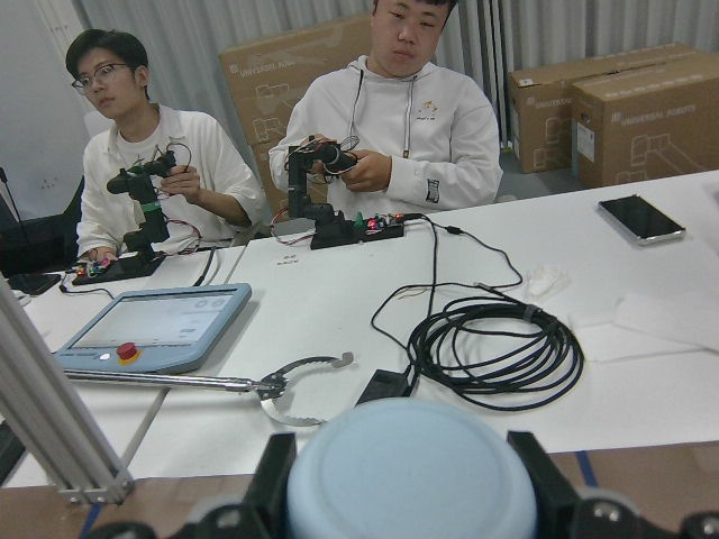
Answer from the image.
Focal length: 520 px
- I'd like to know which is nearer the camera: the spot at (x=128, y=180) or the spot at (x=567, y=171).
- The spot at (x=128, y=180).
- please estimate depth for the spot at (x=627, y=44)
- About 291 cm.
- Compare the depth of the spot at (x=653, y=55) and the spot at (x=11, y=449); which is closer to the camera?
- The spot at (x=11, y=449).
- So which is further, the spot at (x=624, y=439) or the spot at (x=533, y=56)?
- The spot at (x=533, y=56).
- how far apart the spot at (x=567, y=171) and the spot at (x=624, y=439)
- About 253 cm.
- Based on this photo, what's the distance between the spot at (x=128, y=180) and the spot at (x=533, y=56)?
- About 258 cm.
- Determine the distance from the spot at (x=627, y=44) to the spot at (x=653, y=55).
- About 26 cm.
